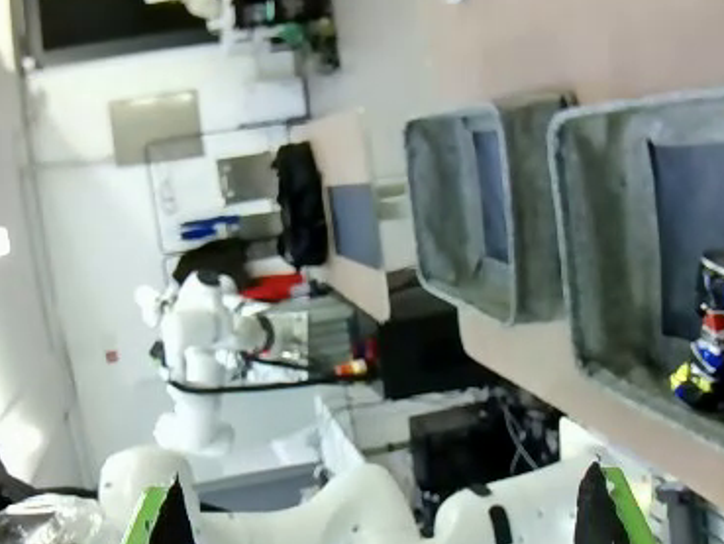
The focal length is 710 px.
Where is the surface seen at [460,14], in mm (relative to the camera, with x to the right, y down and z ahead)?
(127, -327, 874)

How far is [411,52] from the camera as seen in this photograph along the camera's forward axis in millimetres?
3490

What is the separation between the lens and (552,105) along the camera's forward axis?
656 millimetres

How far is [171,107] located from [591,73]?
5.657 meters

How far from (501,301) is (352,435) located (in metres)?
2.296

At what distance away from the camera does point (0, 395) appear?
154.17 inches

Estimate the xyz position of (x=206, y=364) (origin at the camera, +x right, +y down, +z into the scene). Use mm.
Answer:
(-378, 225, 1725)

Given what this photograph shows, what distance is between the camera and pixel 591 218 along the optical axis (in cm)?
57.7

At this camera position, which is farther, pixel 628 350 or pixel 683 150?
pixel 628 350

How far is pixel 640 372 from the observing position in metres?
0.570

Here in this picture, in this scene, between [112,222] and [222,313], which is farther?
[112,222]

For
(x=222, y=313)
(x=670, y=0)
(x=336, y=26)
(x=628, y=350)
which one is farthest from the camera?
(x=336, y=26)

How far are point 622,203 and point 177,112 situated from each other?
570.1cm

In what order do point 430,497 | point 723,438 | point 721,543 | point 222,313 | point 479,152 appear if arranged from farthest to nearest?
point 430,497 > point 222,313 > point 479,152 > point 721,543 > point 723,438

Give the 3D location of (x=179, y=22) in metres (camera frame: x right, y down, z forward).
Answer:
(-1.550, -2.169, 5.849)

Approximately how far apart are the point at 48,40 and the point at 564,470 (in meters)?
6.056

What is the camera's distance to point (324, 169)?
240.0 cm

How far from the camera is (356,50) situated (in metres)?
4.451

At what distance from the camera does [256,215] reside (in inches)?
227.24

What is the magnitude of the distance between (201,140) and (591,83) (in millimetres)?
5550

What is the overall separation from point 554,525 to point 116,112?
566.1 cm

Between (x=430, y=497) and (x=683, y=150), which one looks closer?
(x=683, y=150)

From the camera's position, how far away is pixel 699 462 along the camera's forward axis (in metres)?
0.546
